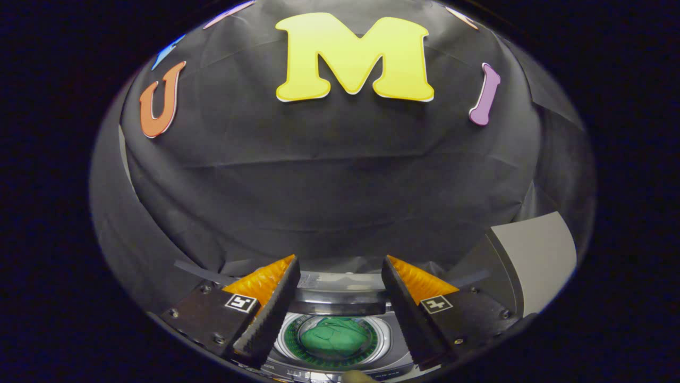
The camera is separated from the black booth wall located at column 330, row 170 by 432 mm.
Of pixel column 447, row 122 and pixel column 292, row 234, the one in front from the camera's view is pixel column 447, row 122.
When pixel column 268, row 164 and pixel column 269, row 306 are compared by camera distance, the farther is pixel column 268, row 164.
Seen from the camera, of pixel column 485, row 215 and pixel column 257, row 115 the further one is pixel column 485, row 215.
The range from the camera to pixel column 411, row 113 is 347 mm.
